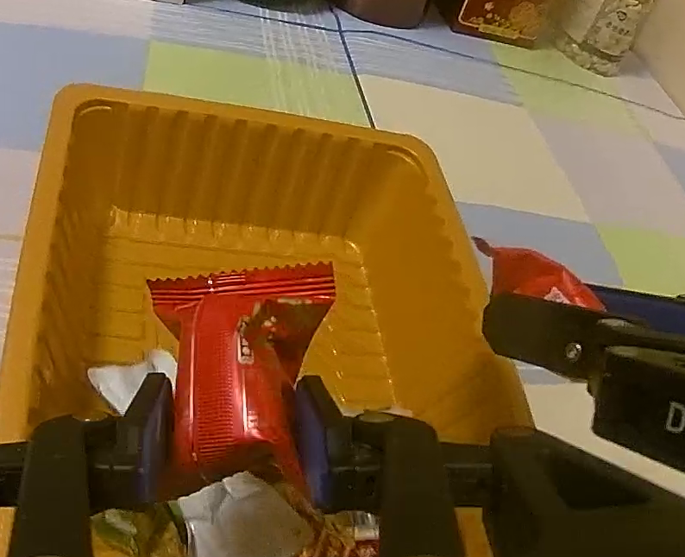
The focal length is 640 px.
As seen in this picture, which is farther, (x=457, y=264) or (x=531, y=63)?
(x=531, y=63)

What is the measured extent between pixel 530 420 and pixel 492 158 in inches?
11.41

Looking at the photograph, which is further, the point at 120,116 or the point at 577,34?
the point at 577,34

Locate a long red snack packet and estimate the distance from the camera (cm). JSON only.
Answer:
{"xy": [237, 366], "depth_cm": 14.5}

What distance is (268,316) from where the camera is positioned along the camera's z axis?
159 mm

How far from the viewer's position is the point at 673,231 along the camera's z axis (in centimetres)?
54.1

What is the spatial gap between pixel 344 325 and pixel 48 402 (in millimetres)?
177

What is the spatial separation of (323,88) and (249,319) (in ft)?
1.261

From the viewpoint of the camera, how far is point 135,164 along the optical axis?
1.092ft

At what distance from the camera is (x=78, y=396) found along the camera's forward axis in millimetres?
261

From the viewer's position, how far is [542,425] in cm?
35.3

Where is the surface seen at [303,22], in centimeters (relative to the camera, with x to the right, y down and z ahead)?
(-3.2, -23.6, 56.4)

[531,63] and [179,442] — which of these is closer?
[179,442]

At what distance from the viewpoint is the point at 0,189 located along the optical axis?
1.078 feet

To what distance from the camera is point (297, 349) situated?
6.56 inches

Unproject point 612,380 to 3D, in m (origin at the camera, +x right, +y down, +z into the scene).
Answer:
(0.061, 0.023, 0.136)

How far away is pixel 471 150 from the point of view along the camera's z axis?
50.7cm

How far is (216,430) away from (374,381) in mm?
209

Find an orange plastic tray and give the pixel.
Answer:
[81, 168]
